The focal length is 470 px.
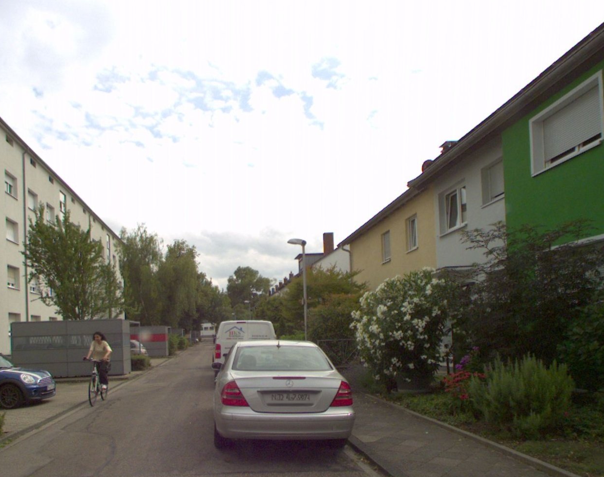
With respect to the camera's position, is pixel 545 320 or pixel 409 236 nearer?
pixel 545 320

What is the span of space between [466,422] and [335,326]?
852 cm

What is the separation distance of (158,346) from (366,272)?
17.8 metres

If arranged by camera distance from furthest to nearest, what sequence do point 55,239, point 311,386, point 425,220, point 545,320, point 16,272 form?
point 16,272 → point 55,239 → point 425,220 → point 545,320 → point 311,386

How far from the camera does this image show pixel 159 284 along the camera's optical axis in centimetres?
4609

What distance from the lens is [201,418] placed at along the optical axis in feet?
26.5

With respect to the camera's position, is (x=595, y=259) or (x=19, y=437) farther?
(x=595, y=259)

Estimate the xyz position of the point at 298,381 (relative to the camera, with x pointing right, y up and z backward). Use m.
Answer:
(-0.06, -1.64, -5.41)

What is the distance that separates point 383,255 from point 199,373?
912 cm

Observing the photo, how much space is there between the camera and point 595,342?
6.59 m

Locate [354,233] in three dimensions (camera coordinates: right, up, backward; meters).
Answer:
(2.19, 0.08, -22.70)

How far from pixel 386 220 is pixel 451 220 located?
4.73 m

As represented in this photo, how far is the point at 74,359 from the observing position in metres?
17.2

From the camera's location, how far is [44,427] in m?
7.44

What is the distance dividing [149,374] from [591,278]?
644 inches

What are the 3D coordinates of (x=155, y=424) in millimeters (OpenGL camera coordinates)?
(-2505, -3110, -7408)

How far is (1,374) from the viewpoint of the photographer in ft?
32.9

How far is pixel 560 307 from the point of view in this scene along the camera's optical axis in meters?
7.71

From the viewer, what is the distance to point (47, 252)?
21.8 metres

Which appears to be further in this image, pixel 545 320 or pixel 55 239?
pixel 55 239

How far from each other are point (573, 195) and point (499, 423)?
5002mm

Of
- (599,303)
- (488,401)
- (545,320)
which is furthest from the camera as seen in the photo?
(545,320)

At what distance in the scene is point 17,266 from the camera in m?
26.7
